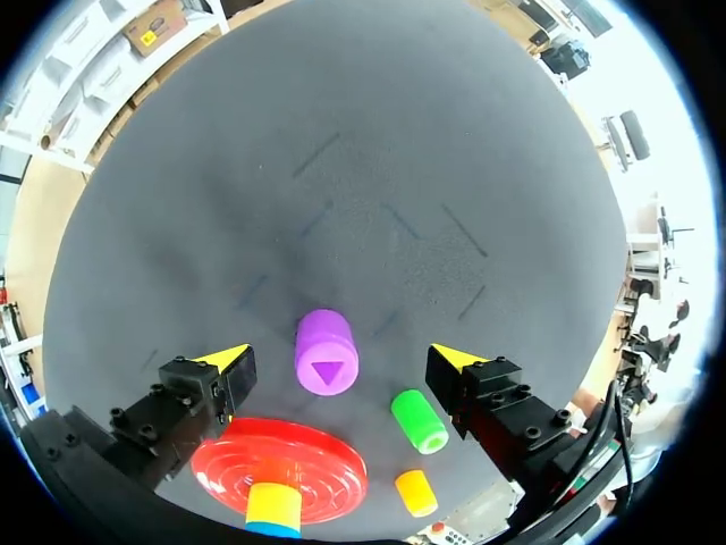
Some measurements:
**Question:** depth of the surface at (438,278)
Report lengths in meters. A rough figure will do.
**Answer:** about 0.17 m

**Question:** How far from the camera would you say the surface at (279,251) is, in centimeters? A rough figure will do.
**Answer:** about 15 cm

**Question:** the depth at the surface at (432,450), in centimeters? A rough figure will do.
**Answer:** about 12 cm

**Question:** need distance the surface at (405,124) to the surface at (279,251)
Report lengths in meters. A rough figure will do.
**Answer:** about 0.13 m

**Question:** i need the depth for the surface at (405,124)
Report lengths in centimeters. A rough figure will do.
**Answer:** about 16 cm

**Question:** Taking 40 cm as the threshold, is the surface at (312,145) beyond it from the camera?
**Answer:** no

